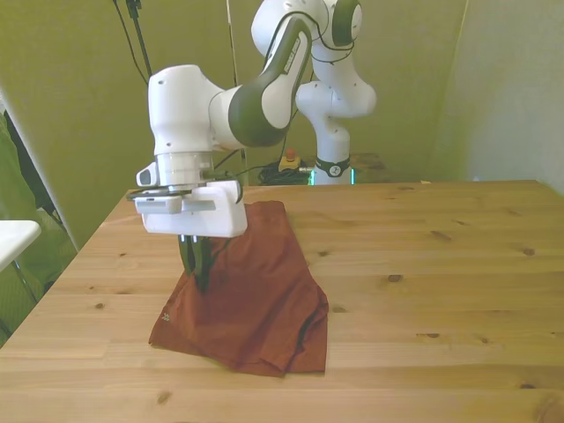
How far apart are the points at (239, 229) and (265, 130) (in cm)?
14.8
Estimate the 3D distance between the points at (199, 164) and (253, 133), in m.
0.09
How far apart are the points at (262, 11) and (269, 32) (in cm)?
6.3
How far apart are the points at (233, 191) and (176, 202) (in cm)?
10.8
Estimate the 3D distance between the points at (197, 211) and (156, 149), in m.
0.11
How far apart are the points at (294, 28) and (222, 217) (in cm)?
33.6
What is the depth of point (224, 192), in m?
0.48
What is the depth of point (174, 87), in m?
0.48
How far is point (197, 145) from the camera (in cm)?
50.6
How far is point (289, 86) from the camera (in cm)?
53.7
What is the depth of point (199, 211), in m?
0.51
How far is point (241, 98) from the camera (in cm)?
48.6
